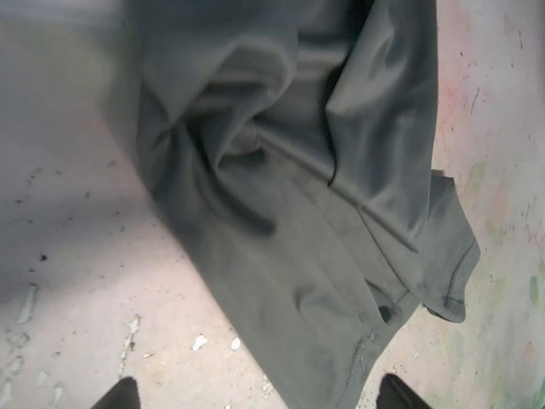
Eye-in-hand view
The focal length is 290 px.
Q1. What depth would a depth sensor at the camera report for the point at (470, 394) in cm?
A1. 34.2

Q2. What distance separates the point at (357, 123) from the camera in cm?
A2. 19.9

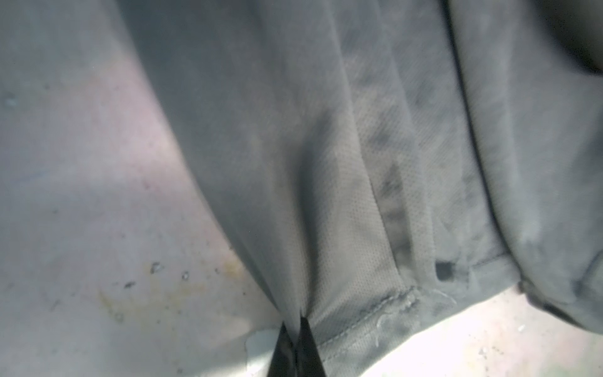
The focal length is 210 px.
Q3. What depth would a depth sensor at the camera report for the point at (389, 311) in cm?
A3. 10.5

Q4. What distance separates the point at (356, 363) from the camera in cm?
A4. 10.6

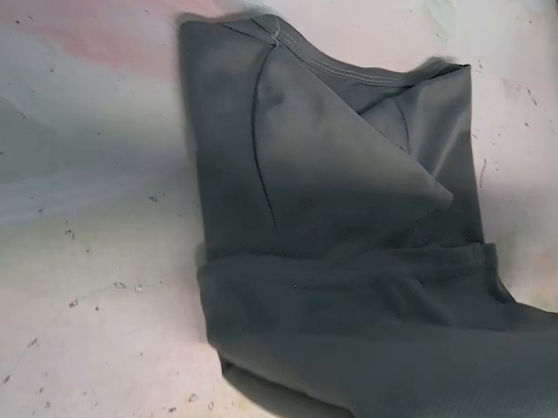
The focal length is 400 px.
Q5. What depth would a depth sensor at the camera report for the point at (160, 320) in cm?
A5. 24.9

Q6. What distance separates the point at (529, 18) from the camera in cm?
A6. 42.7

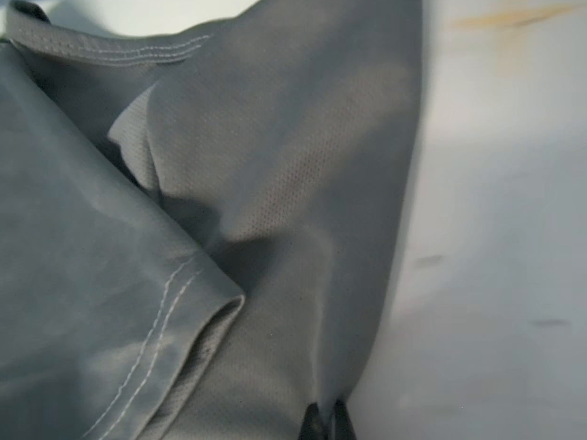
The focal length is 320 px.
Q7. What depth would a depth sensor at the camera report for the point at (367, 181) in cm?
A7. 10.1

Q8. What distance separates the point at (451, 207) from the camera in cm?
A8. 9.4

